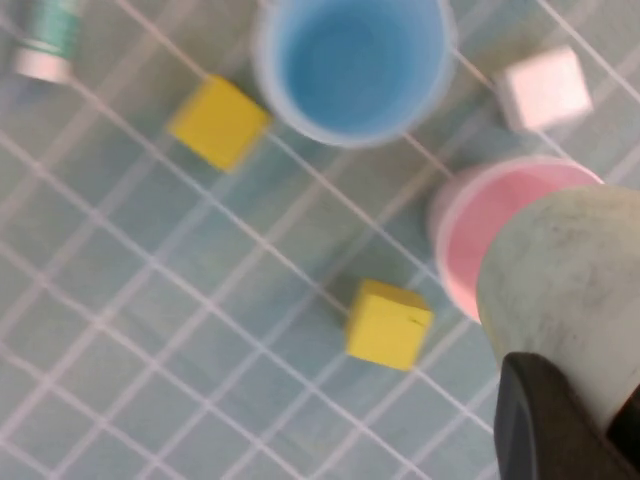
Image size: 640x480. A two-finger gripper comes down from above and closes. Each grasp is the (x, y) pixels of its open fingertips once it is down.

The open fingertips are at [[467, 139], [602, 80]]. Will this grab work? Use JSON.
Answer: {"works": true}

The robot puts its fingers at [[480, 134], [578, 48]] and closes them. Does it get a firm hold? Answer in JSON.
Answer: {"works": true}

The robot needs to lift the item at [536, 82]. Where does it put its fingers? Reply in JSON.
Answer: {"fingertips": [[520, 21], [540, 162]]}

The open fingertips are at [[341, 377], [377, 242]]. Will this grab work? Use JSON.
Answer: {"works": true}

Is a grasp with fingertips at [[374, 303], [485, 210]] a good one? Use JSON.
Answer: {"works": false, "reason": "finger_hits_object"}

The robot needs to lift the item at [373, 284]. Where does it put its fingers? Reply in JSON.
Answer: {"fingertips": [[334, 301], [432, 332]]}

